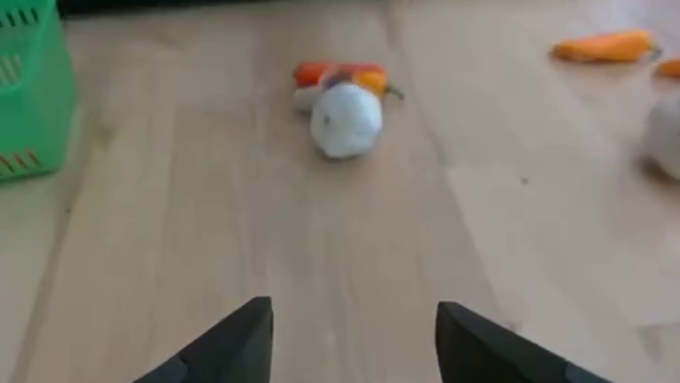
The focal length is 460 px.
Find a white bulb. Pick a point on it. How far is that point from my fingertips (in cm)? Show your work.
Where the fingertips would meet: pixel (362, 316), depth ≈ 10.9 cm
White bulb: pixel (347, 115), depth ≈ 22.0 cm
Ahead = object depth - fingertip depth = 22.0 - 10.9 = 11.1 cm
Right of the fingertips ≈ 0.4 cm
Down from the fingertips ≈ -7.8 cm
Total distance = √(ahead² + right² + down²) = √(11.1² + 0.4² + (-7.8)²) = 13.6 cm
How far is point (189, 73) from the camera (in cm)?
29.9
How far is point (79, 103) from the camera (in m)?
0.284
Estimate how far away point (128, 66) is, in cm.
30.9
